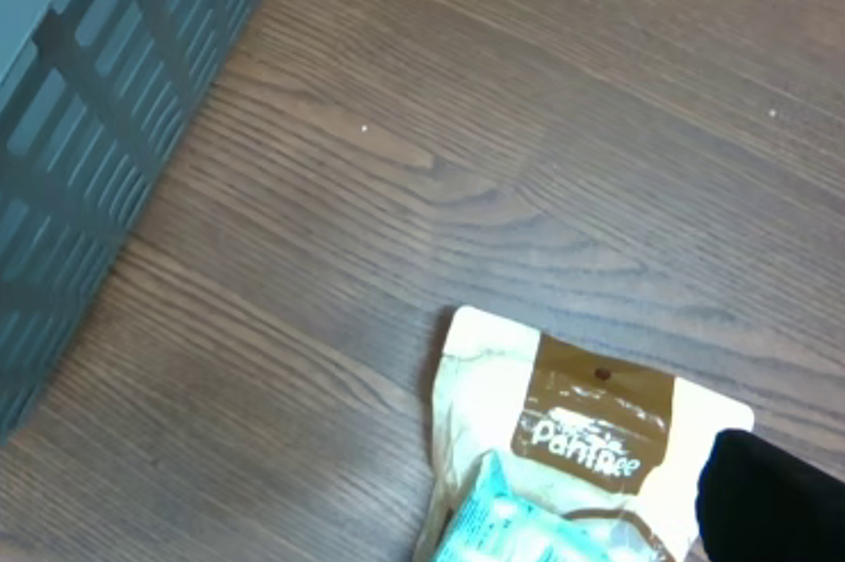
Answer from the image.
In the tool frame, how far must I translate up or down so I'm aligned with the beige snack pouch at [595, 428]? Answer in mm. 182 down
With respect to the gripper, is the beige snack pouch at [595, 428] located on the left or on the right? right
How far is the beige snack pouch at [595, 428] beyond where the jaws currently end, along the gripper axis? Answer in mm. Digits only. 200
